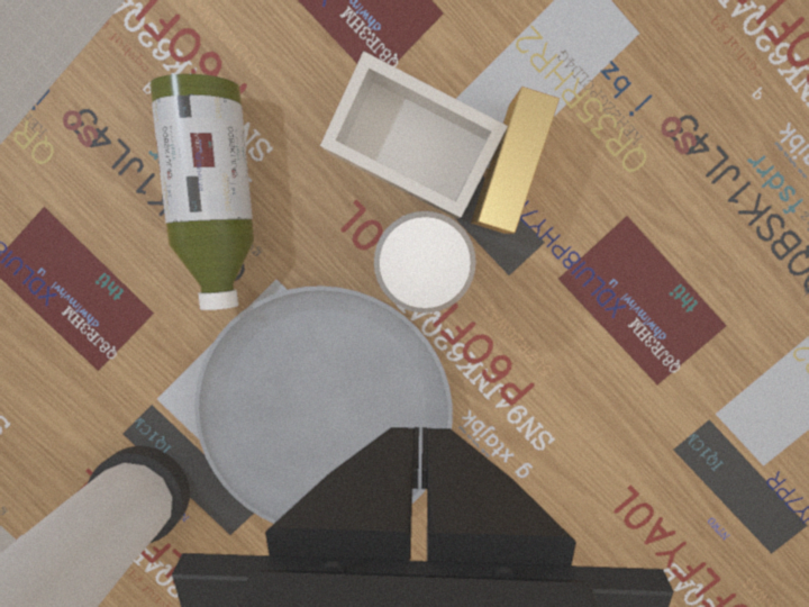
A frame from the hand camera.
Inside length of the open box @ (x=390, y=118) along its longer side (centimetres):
10.4
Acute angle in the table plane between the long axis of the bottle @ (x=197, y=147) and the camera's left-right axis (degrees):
87
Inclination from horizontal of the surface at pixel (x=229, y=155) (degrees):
58
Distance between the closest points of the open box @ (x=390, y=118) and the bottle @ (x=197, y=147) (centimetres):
6.4
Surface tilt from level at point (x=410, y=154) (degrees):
0
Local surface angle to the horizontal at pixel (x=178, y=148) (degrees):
9
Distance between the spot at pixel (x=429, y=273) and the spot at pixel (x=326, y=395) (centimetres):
19.1
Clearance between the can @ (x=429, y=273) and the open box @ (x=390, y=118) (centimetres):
0.7
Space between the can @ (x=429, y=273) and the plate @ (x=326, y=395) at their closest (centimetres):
1.8
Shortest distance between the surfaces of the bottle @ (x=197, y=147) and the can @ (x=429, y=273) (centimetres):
10.8
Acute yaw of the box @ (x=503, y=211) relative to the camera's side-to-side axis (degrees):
73
